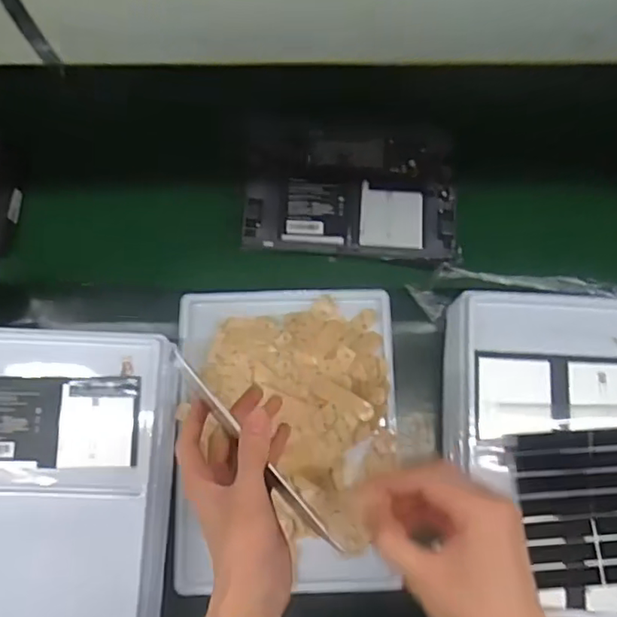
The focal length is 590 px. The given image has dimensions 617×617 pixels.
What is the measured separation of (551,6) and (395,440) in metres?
0.478

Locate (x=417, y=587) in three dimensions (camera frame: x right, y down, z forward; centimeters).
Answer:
(6.6, 16.8, 35.6)

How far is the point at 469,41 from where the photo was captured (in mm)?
316

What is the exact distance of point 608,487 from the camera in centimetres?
58.8

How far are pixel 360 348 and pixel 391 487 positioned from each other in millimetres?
300

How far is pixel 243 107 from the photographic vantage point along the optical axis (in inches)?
29.53

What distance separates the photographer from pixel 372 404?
65.7cm

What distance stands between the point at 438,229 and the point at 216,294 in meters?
0.279

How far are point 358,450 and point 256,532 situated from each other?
0.962 ft

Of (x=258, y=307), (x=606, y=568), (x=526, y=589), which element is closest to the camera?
(x=526, y=589)

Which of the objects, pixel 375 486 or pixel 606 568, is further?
pixel 606 568

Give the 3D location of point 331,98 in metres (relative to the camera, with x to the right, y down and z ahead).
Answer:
(0.029, -0.265, 0.745)

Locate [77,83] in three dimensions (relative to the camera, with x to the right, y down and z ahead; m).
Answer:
(-0.282, -0.276, 0.722)

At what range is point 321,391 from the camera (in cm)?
65.8

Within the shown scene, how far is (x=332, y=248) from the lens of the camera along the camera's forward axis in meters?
0.707

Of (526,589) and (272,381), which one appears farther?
(272,381)

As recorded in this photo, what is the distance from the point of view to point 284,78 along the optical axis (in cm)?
74.2

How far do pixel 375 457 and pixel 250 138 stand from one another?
0.419 meters

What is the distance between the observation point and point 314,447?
64.8 centimetres

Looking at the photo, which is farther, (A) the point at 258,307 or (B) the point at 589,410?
(A) the point at 258,307

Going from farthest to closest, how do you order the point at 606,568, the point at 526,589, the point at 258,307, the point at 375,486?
the point at 258,307
the point at 606,568
the point at 375,486
the point at 526,589

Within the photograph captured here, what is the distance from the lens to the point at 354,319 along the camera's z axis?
0.698m

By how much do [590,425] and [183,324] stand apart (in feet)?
1.482
